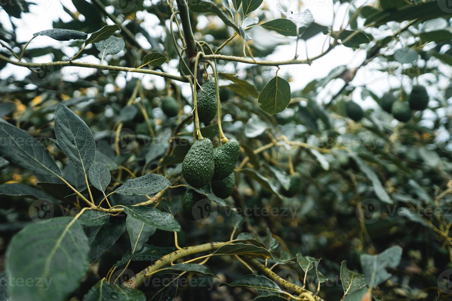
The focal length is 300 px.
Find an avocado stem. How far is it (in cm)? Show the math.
Location: (194, 99)
Edges: (196, 54), (199, 139)
Span in pixels = sqrt((199 - 196)**2 + (139 - 54)**2) = 85 px
Real span ~ 16.0 cm
Distance from the camera = focal length * real span / span in pixels = 300 * 16.0 / 85 = 56.5 cm
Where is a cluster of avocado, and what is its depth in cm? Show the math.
Location: (209, 156)
Edges: (190, 211), (212, 79)
Span in pixels = sqrt((212 - 190)**2 + (211 - 79)**2) = 134 px
Real span ~ 26.0 cm
Distance from the camera = focal length * real span / span in pixels = 300 * 26.0 / 134 = 58.2 cm
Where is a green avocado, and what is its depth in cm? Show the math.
Location: (199, 164)
Edges: (194, 187), (204, 138)
Span in pixels = sqrt((204 - 194)**2 + (187 - 138)**2) = 50 px
Real span ~ 8.9 cm
Distance from the camera = focal length * real span / span in pixels = 300 * 8.9 / 50 = 53.4 cm
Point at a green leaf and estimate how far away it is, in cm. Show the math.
Location: (74, 138)
Edges: (58, 104), (89, 169)
Span in pixels = sqrt((89 - 58)**2 + (169 - 104)**2) = 72 px
Real span ~ 13.2 cm
Distance from the camera = focal length * real span / span in pixels = 300 * 13.2 / 72 = 55.0 cm
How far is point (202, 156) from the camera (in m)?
0.537
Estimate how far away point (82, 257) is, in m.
0.382
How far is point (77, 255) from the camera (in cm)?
38.3
